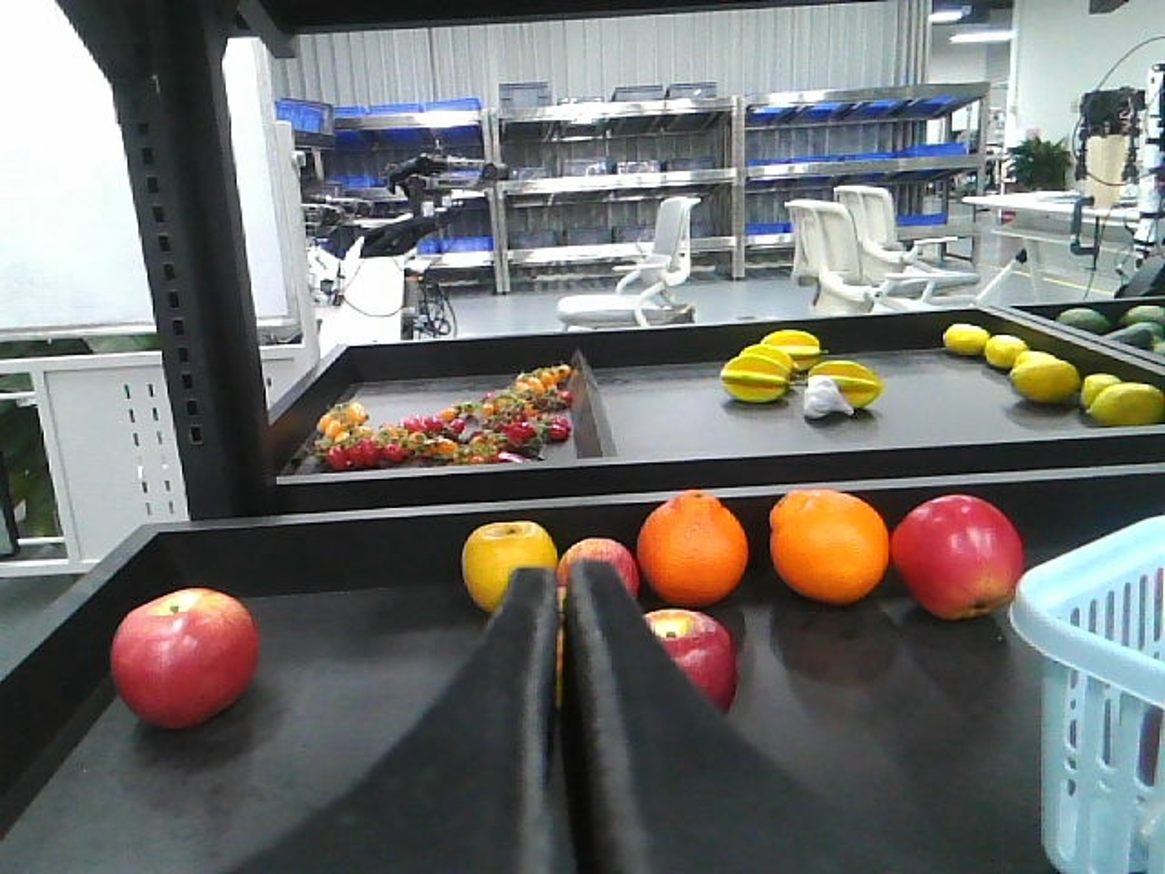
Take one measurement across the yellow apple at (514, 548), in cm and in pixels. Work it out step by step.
Actual size ≈ 7.7 cm
Edge pixels: (465, 582), (544, 529)
Size in the image = √((544 - 465)² + (582 - 529)²) = 95 px
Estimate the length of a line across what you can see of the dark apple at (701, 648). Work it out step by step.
Actual size ≈ 6.5 cm
Edge pixels: (667, 608), (734, 685)
Size in the image = √((734 - 667)² + (685 - 608)²) = 102 px
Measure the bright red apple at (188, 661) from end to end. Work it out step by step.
Actual size ≈ 8.4 cm
Edge pixels: (163, 598), (210, 716)
Size in the image = √((210 - 163)² + (716 - 598)²) = 127 px
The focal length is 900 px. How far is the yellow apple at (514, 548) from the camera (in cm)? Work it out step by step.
Depth = focal length × actual size / size in the image = 900 × 7.7 / 95 = 72.9 cm
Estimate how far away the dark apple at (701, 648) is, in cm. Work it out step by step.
Depth = focal length × actual size / size in the image = 900 × 6.5 / 102 = 57.4 cm
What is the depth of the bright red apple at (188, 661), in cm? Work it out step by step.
Depth = focal length × actual size / size in the image = 900 × 8.4 / 127 = 59.5 cm
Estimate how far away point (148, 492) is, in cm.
159.4
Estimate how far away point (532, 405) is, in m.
1.270
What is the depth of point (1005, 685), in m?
0.624
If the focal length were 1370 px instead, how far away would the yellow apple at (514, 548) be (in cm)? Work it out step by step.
Depth = focal length × actual size / size in the image = 1370 × 7.7 / 95 = 111.0 cm
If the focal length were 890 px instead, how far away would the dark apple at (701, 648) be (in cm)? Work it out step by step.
Depth = focal length × actual size / size in the image = 890 × 6.5 / 102 = 56.7 cm
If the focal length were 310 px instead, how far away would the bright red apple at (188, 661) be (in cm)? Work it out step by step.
Depth = focal length × actual size / size in the image = 310 × 8.4 / 127 = 20.5 cm
